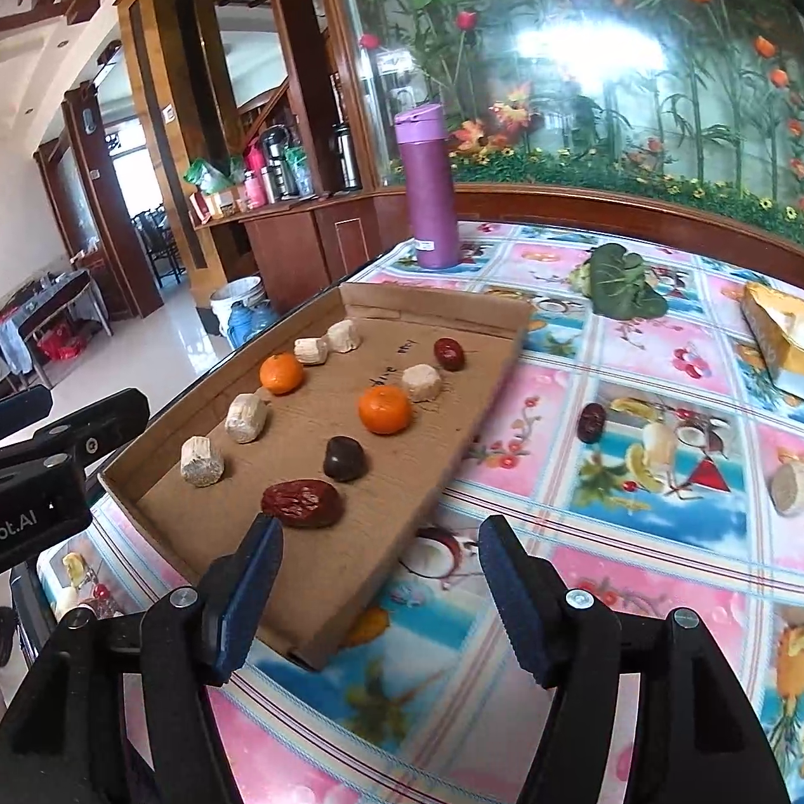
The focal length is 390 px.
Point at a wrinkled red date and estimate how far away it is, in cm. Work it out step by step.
Position in the image: (304, 501)
Opposite edges: (303, 479), (303, 530)
Apparent span = 530 − 479 = 51 px
Actual span ≈ 2.8 cm
Depth = focal length × actual span / apparent span = 390 × 2.8 / 51 = 21.4 cm
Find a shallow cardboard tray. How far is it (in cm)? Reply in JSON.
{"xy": [233, 507], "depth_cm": 23.2}
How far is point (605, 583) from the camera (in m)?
0.155
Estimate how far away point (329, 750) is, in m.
0.118
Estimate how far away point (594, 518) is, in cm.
18.5
